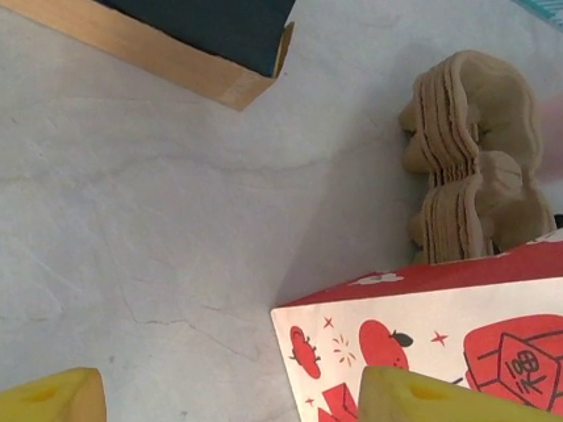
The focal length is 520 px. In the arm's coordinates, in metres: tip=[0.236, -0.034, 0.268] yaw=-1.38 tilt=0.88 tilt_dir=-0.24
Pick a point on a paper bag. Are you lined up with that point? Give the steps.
Paper bag: at (542, 325)
Going straight down, the gripper lands at: (37, 379)
Error right in the picture: about 0.162 m
Error up in the picture: about 0.021 m
Picture right, in the arm's axes = (cos(yaw), sin(yaw)) = (cos(-1.38), sin(-1.38)) = (0.190, -0.982)
Picture up, in the arm's axes = (-sin(yaw), cos(yaw)) = (0.982, 0.190)
Move = error right * picture right + error up * picture up = 0.162 * (0.190, -0.982) + 0.021 * (0.982, 0.190) = (0.051, -0.155) m
New position = tip + move = (0.236, -0.034) + (0.051, -0.155) = (0.287, -0.189) m
Length of the move = sqrt(0.051^2 + (-0.155)^2) = 0.163 m
Lined up (within 0.02 m)? 0.163 >= 0.02, so no
